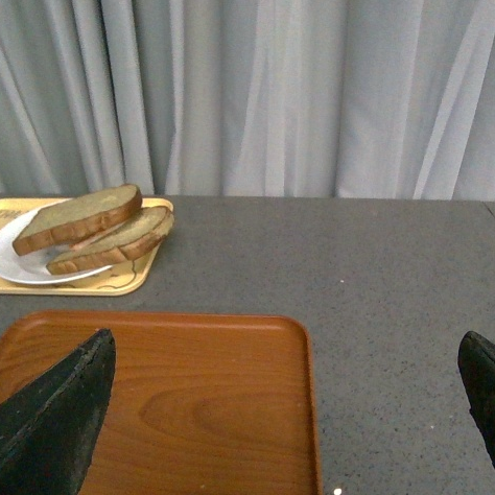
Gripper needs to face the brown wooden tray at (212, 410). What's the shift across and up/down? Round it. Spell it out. left: four centimetres and down: twenty-three centimetres
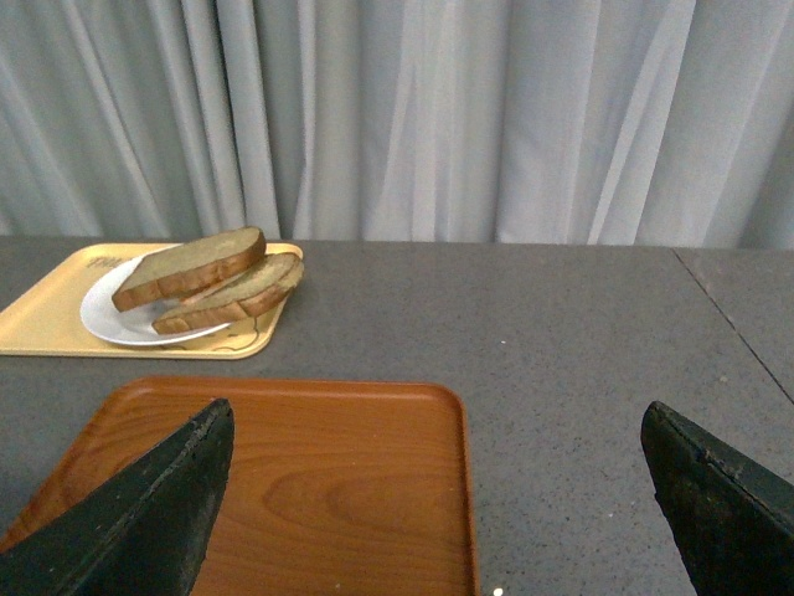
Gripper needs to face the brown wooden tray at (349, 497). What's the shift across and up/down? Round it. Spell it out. left: four centimetres and down: twenty-three centimetres
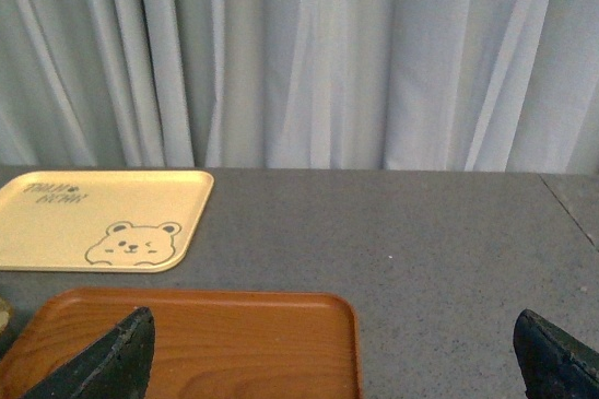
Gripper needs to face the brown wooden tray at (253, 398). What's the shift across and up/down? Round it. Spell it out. left: five centimetres and down: twenty-three centimetres
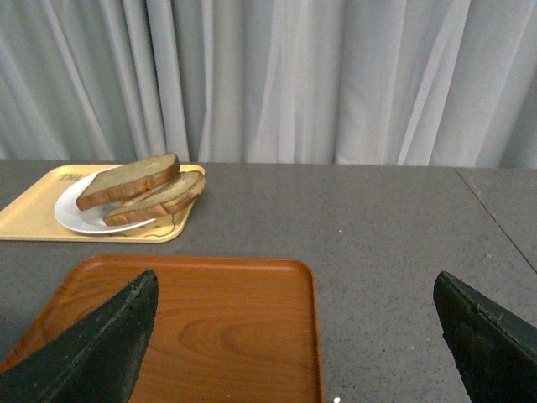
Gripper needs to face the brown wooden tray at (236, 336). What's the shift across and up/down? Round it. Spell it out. left: four centimetres and down: twenty-three centimetres
